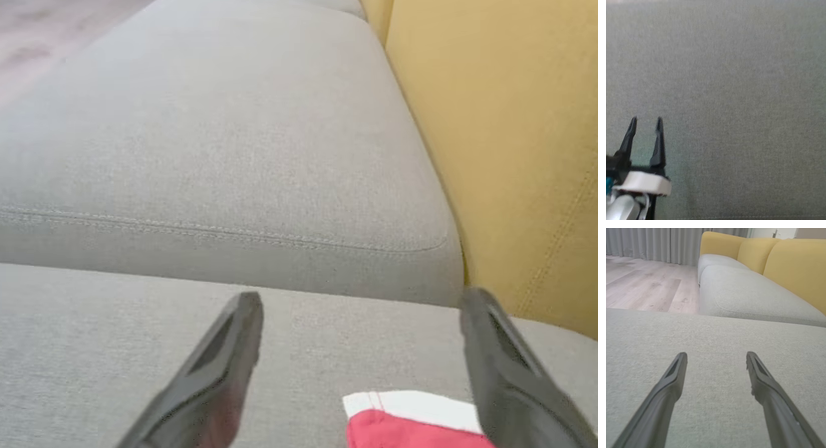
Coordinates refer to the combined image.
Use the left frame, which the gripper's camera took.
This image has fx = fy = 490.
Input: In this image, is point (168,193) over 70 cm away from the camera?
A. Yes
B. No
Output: B.
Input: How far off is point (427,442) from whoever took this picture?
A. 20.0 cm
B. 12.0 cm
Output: A.
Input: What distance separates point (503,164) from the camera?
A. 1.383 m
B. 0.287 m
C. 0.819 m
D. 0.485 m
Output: D.
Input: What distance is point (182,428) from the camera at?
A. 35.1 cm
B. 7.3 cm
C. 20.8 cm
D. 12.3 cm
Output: B.
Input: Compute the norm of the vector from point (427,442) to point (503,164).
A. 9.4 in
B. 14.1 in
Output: B.
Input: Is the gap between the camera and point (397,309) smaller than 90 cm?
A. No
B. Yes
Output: B.
